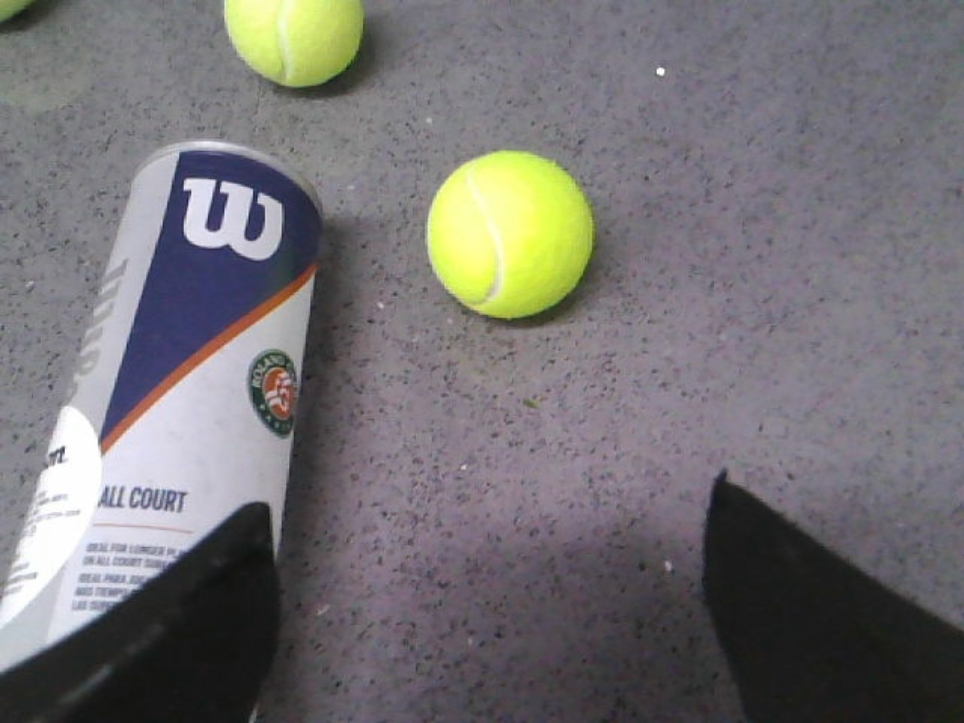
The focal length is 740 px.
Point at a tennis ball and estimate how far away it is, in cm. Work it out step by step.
Pixel: (509, 217)
Edges: (451, 175), (569, 293)
Size in pixels = √((569 − 451)² + (293 − 175)²) = 167 px
Actual size ≈ 6.4 cm
Depth = focal length × actual size ÷ size in pixels = 740 × 6.4 ÷ 167 = 28.4 cm
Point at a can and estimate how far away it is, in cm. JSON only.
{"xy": [175, 428], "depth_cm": 21.4}
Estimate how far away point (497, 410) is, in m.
0.286
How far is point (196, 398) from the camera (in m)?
0.221
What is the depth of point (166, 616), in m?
0.081
